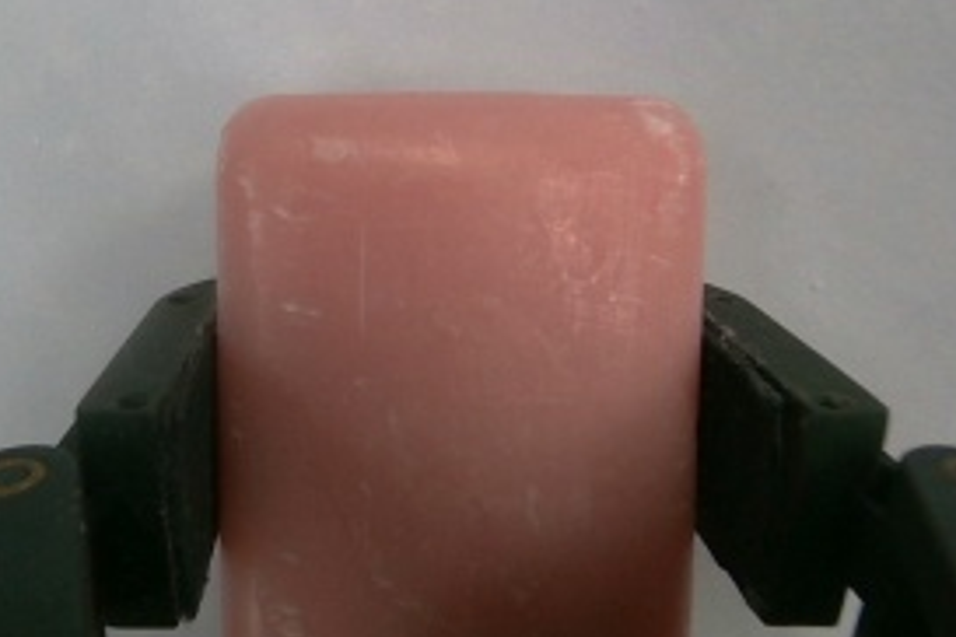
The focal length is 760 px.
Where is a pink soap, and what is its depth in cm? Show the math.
Pixel: (463, 232)
Opposite edges: (222, 406), (695, 406)
Size in pixels = 695 − 222 = 473 px
Actual size ≈ 4.9 cm
Distance = focal length × actual size ÷ size in pixels = 760 × 4.9 ÷ 473 = 7.9 cm
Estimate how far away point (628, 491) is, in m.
0.08
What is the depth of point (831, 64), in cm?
10.1
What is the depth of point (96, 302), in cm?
10.6
